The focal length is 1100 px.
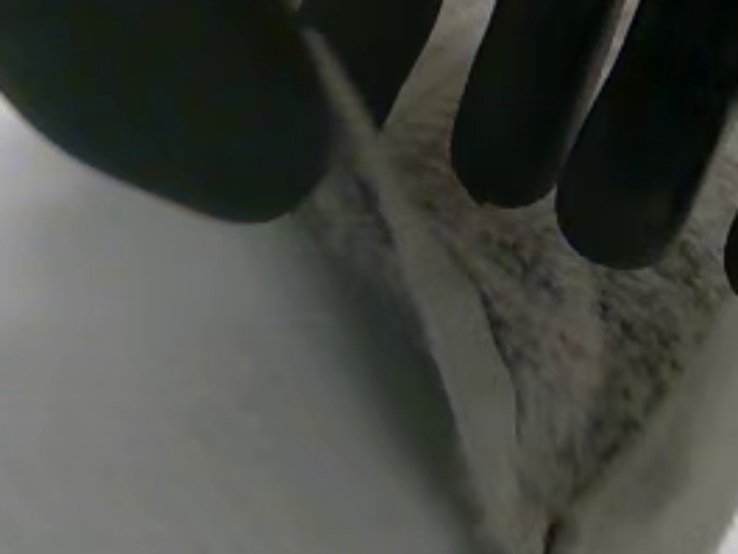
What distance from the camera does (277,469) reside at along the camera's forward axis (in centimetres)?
11.7

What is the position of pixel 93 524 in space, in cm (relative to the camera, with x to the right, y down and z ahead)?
(-2.5, 2.3, 10.4)

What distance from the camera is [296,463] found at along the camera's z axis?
0.388 ft

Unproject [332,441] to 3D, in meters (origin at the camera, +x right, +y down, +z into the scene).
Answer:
(-0.004, 0.018, 0.122)

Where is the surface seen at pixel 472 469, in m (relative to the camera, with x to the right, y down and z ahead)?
(0.012, 0.022, 0.128)

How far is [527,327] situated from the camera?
14.7 cm

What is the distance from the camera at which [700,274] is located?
0.561 feet

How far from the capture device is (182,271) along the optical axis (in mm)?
127

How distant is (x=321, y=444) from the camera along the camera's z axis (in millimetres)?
121

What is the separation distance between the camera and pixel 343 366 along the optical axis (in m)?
0.129

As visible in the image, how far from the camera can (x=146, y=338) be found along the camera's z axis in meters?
0.120

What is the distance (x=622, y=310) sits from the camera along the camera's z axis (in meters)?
0.157
